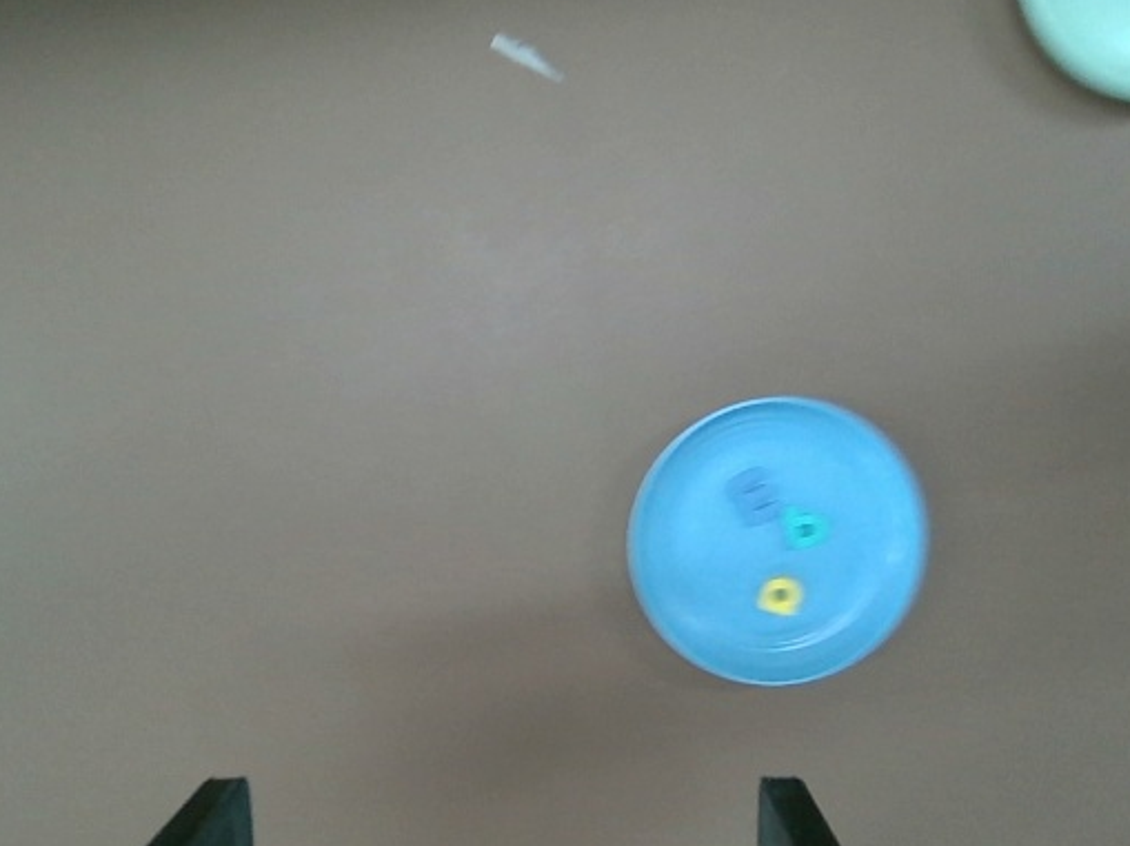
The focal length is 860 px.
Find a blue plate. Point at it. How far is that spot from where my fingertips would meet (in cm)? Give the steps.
Where the fingertips would meet: pixel (507, 797), depth ≈ 16.4 cm
Blue plate: pixel (780, 516), depth ≈ 59.9 cm
Forward = object depth - fingertip depth = 59.9 - 16.4 = 43.5 cm
Right of the fingertips ≈ 16.2 cm
Down from the fingertips ≈ -3.1 cm
Straight-line distance = √(forward² + right² + down²) = √(43.5² + 16.2² + (-3.1)²) = 46.5 cm
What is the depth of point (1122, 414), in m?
0.595
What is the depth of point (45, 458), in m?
0.605
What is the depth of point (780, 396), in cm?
59.8
